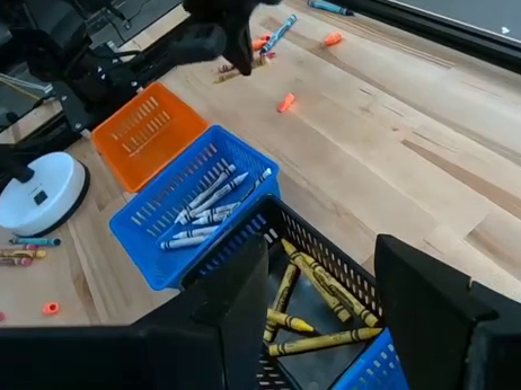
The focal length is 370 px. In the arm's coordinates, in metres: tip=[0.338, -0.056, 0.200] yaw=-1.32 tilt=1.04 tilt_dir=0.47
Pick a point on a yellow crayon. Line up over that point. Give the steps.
Yellow crayon: pixel (311, 344)
Going straight down, the gripper lands at: (405, 373)
Error right in the picture ≈ -0.069 m
Error up in the picture ≈ 0.023 m
Picture right, in the arm's axes = (cos(yaw), sin(yaw)) = (cos(-1.32), sin(-1.32)) = (0.248, -0.969)
Picture up, in the arm's axes = (-sin(yaw), cos(yaw)) = (0.969, 0.248)
Move = error right × picture right + error up × picture up = -0.069 × (0.248, -0.969) + 0.023 × (0.969, 0.248) = (0.005, 0.073) m
Target = tip + move = (0.338, -0.056) + (0.005, 0.073) = (0.343, 0.017) m
Distance to move = √(0.005² + 0.073²) = 0.073 m
Lined up before the move (within 0.02 m)? 0.073 ≥ 0.02, so no
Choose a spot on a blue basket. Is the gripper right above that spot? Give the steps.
Blue basket: pixel (141, 224)
Going straight down, the gripper lands at: (405, 373)
Error right in the picture ≈ -0.243 m
Error up in the picture ≈ 0.148 m
Picture right, in the arm's axes = (cos(yaw), sin(yaw)) = (cos(-1.32), sin(-1.32)) = (0.248, -0.969)
Picture up, in the arm's axes = (-sin(yaw), cos(yaw)) = (0.969, 0.248)
Move = error right × picture right + error up × picture up = -0.243 × (0.248, -0.969) + 0.148 × (0.969, 0.248) = (0.083, 0.272) m
Target = tip + move = (0.338, -0.056) + (0.083, 0.272) = (0.421, 0.216) m
Distance to move = √(0.083² + 0.272²) = 0.284 m
Lined up (within 0.02 m)? 0.284 ≥ 0.02, so no
